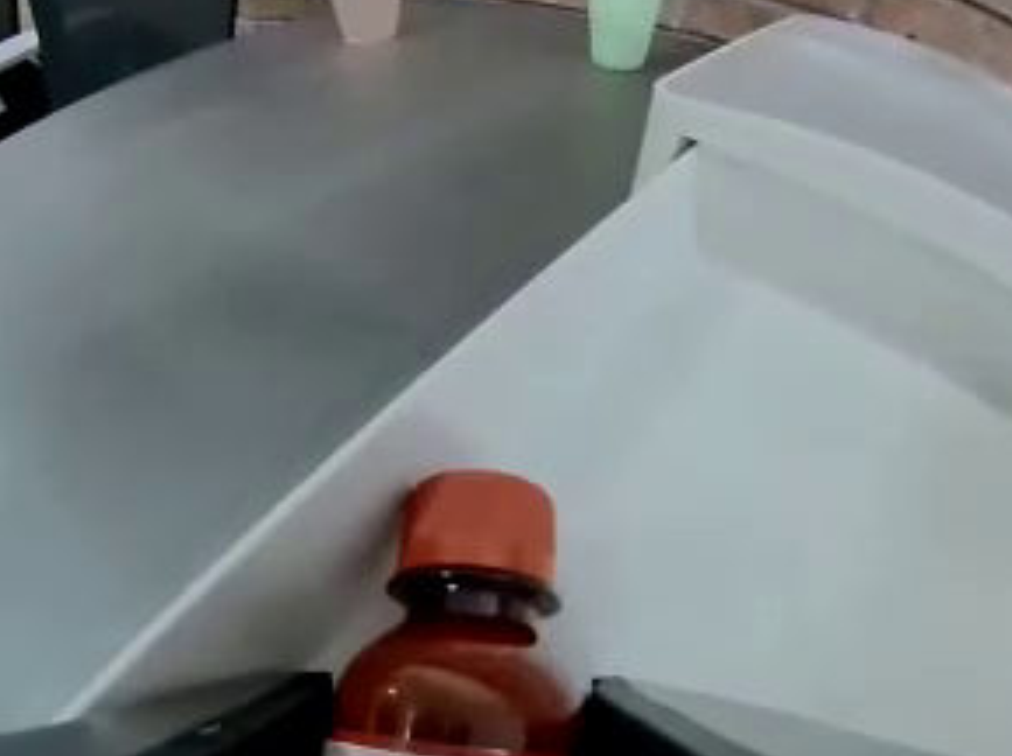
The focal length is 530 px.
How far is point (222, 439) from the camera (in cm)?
17.2
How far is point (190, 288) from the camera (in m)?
0.225
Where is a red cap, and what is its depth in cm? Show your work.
Pixel: (460, 516)
Edges: (405, 517), (555, 532)
Size in pixels = √((555 - 405)² + (532 - 517)²) = 151 px
Real size ≈ 2.6 cm
Depth = focal length · real size / size in pixels = 530 · 2.6 / 151 = 9.1 cm
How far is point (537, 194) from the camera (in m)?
0.260
